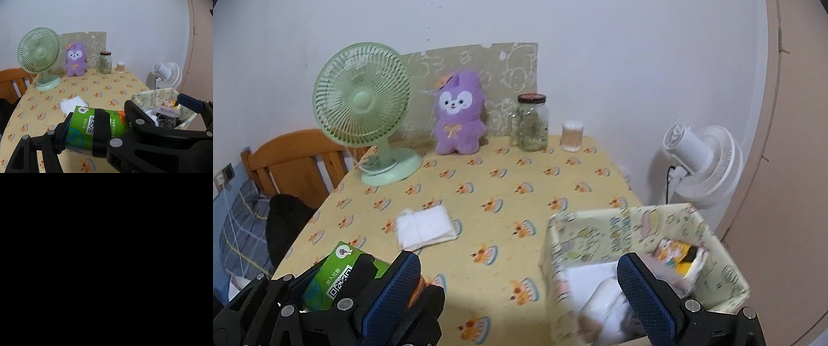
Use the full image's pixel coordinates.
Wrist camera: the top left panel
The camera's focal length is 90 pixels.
Looking at the green tissue pack at (86, 129) and the table at (101, 88), the camera sits closer to the green tissue pack.
The image puts pixel (160, 110) at a depth of 272 millimeters.
Out of pixel (110, 90) and pixel (88, 162), the one further from the camera is pixel (110, 90).
distance from the green tissue pack at (86, 129) to pixel (88, 162) is roughly 176 millimeters
The z-distance from the camera to pixel (86, 140) is 74 millimeters.
From the viewpoint of this photo, pixel (154, 19) is 597 millimeters away.
